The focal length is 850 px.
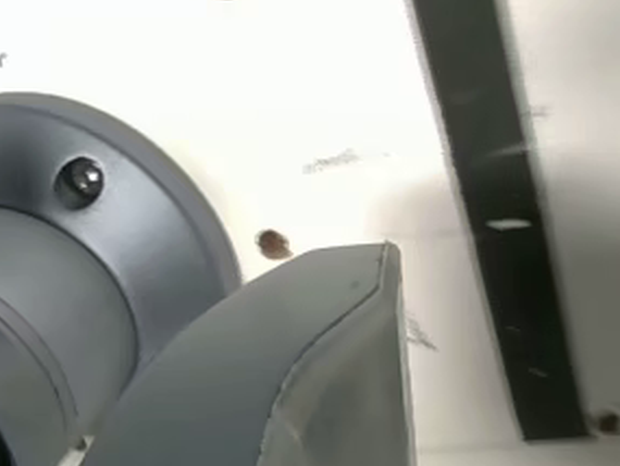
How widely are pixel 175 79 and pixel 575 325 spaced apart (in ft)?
0.385

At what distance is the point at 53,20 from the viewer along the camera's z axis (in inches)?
8.64

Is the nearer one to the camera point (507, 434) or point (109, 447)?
point (109, 447)

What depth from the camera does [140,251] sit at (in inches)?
8.72

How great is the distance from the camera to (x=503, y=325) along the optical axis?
8.62 inches

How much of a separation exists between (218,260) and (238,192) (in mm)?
19

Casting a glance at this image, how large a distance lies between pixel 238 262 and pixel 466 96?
77 mm

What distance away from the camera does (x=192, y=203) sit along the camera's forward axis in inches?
8.82

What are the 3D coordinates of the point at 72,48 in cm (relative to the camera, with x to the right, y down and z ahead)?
(-5.7, -4.4, 22.1)

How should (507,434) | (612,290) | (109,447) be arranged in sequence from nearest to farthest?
(109,447), (612,290), (507,434)

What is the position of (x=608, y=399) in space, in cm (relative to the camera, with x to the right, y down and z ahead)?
(8.0, 4.5, 21.9)

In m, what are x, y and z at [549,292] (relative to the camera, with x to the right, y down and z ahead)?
(0.061, 0.015, 0.211)

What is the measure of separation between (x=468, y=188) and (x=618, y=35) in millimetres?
48

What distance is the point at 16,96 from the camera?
22.9cm

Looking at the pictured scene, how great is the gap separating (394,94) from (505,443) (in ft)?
0.343

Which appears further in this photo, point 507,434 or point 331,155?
point 507,434

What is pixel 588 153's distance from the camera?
19.3 centimetres

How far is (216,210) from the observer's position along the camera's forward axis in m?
0.229

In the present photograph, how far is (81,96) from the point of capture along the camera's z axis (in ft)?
0.741

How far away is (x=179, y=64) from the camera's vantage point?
0.702 ft

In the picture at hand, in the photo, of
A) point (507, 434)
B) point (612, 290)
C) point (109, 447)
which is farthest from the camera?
point (507, 434)
